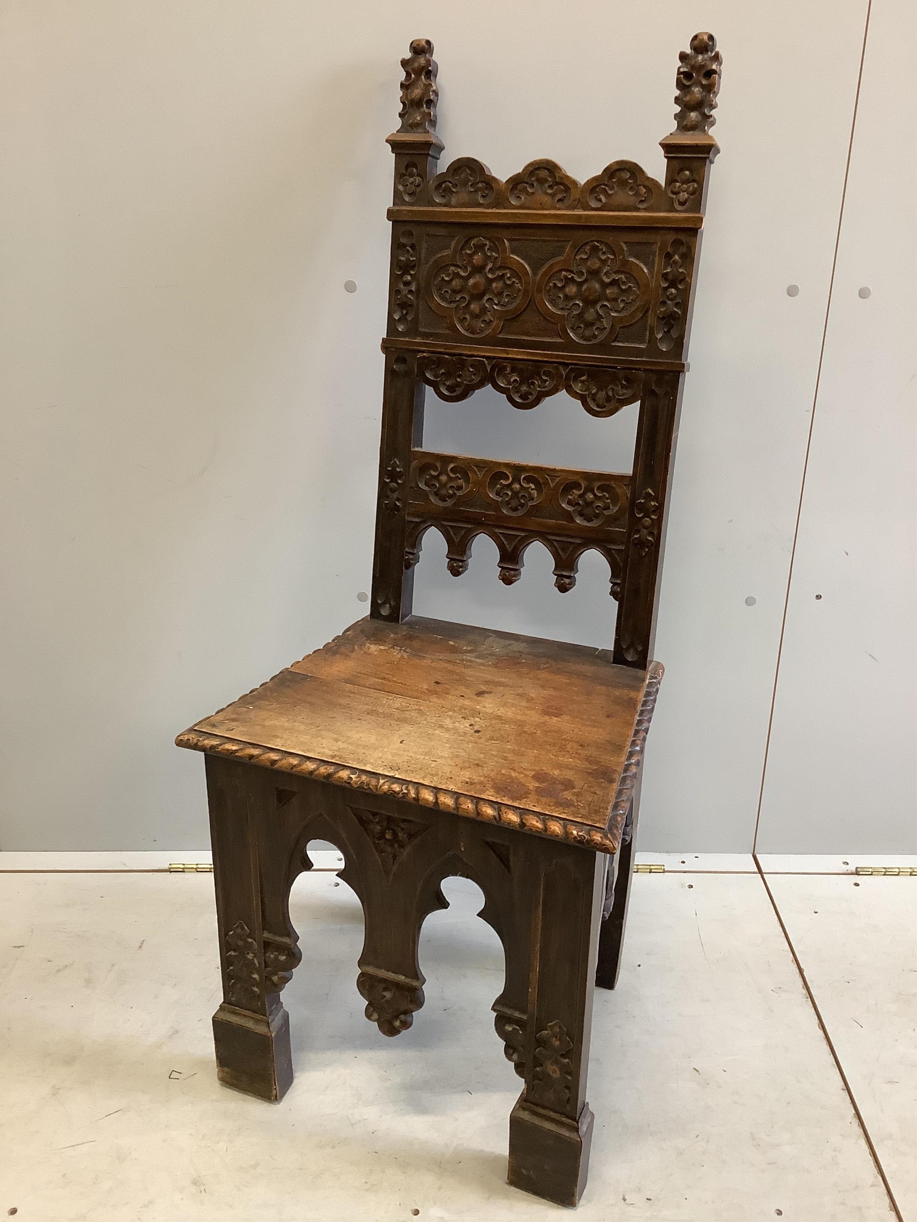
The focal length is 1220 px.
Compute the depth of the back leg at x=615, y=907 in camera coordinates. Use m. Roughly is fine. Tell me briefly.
1.6 metres, roughly.

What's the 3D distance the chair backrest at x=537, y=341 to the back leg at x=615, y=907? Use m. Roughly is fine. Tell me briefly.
0.7 metres

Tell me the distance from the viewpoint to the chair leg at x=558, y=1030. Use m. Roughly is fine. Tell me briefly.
Close to 1.3 metres.

